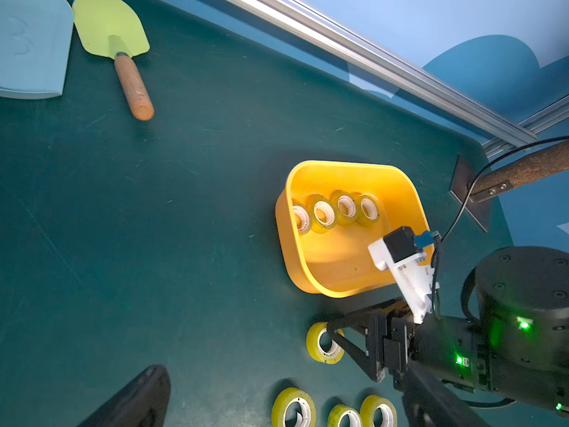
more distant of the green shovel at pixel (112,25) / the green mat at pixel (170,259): the green shovel
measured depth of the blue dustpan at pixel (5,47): 252 millimeters
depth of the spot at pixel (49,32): 275 millimeters
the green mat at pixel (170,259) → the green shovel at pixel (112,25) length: 280 millimeters
